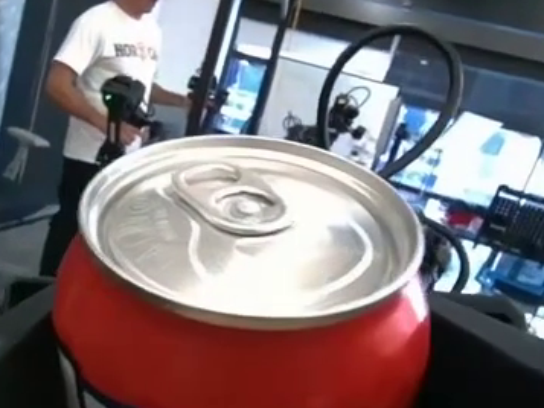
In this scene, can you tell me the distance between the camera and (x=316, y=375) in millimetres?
70

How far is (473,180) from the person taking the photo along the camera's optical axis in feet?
12.84

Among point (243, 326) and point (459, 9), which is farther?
point (459, 9)

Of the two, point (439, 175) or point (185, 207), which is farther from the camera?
point (439, 175)

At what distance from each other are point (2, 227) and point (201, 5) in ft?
5.43

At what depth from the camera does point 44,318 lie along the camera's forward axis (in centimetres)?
8.0

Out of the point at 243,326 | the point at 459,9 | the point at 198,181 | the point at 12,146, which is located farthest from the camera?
the point at 459,9

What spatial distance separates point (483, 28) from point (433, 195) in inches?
49.86

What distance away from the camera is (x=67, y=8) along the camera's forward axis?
124.49 inches

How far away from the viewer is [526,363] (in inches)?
2.91

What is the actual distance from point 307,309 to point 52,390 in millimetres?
49

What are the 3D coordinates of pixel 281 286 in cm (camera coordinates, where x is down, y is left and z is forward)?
(1.2, -0.1, 7.4)

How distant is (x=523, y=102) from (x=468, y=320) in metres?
4.24

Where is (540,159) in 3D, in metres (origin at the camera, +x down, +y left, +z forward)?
(-0.314, -1.883, 3.847)

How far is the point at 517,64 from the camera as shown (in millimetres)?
3889

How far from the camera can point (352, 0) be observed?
13.019ft

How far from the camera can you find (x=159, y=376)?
6.8 centimetres

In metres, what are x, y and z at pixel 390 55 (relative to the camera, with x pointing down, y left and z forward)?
(-1.148, -0.898, 4.059)

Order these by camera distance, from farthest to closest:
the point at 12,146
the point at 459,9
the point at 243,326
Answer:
the point at 459,9 → the point at 12,146 → the point at 243,326

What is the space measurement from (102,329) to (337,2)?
13.904 ft

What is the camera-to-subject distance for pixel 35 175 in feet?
9.20
